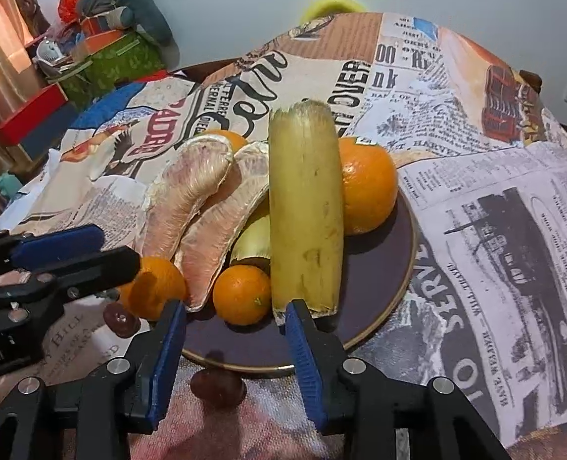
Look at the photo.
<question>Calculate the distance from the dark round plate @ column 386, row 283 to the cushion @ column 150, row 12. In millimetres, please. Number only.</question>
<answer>1675</answer>
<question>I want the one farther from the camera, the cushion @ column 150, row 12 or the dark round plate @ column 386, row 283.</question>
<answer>cushion</answer>
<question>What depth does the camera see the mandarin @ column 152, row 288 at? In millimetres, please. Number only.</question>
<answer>150</answer>
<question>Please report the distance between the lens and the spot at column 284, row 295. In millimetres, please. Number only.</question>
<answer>141</answer>
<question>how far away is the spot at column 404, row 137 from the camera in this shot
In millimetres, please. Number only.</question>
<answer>272</answer>
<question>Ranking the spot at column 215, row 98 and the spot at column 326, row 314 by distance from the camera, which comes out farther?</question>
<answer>spot at column 215, row 98</answer>
